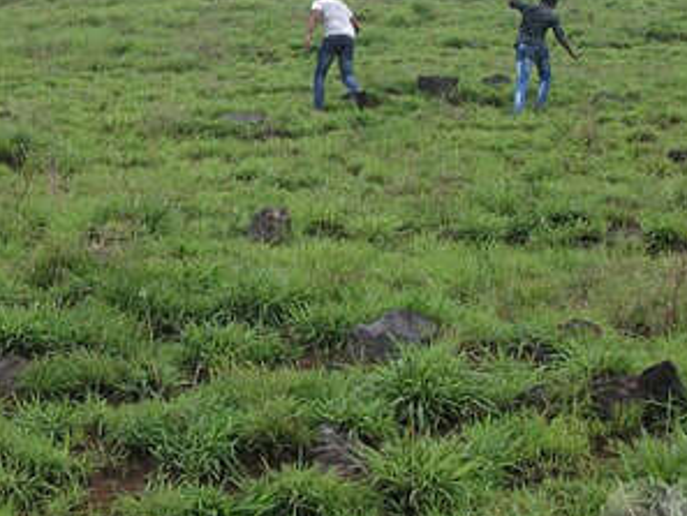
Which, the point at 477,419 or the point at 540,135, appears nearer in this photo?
the point at 477,419

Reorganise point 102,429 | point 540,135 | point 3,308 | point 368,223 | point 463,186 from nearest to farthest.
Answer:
point 102,429, point 3,308, point 368,223, point 463,186, point 540,135

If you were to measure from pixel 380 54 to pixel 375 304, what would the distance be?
12.8 metres

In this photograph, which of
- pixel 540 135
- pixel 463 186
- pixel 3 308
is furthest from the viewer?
pixel 540 135

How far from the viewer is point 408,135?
13110 mm

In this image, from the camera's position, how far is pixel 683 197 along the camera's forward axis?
33.8ft

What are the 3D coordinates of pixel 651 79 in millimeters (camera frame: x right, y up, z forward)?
(5392, 3185, 16585)

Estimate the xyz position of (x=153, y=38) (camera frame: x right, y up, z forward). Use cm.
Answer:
(-427, 494, 1959)

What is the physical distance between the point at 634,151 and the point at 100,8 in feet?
50.1

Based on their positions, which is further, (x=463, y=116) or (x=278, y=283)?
(x=463, y=116)

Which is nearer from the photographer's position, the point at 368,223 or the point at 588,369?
the point at 588,369

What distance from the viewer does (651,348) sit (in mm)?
6190

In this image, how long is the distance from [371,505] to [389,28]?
17.8 meters

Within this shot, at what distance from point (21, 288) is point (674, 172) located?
829 centimetres

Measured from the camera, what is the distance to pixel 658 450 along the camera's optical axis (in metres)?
4.86

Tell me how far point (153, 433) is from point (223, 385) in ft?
2.11

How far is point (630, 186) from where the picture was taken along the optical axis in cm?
1082

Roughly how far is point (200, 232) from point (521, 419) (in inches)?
164

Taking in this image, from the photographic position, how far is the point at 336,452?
16.0 feet

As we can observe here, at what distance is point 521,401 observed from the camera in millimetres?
5534

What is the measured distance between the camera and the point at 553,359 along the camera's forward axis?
5974 millimetres

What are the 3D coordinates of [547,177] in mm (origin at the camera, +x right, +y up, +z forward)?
(2433, 998, 11253)

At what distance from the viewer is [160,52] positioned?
18578 mm
